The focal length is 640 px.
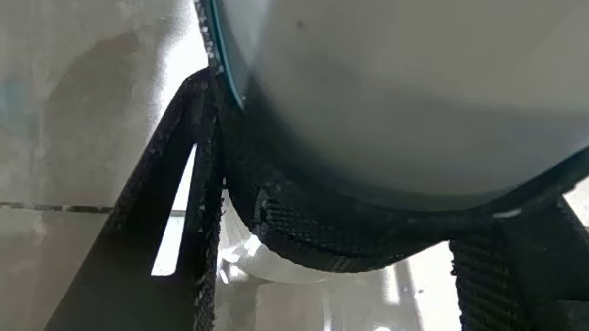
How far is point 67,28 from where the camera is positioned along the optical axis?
0.262m

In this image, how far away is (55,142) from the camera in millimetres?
249

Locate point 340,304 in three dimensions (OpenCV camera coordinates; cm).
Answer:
(1.7, 5.1, 23.8)

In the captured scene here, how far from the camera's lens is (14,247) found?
231 millimetres

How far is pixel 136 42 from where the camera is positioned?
0.868ft

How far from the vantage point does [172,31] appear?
0.881ft

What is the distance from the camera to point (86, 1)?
0.873 feet

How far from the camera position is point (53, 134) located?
0.821ft

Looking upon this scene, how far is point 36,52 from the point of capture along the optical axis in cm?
25.8

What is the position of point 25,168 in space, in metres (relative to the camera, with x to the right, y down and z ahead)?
(-0.105, 0.001, 0.245)

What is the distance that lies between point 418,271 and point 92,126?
14.1 cm

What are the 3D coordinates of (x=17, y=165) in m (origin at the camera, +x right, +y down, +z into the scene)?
(-0.109, 0.000, 0.245)

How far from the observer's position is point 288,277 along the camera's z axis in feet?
0.777

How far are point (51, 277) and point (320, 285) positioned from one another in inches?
3.85
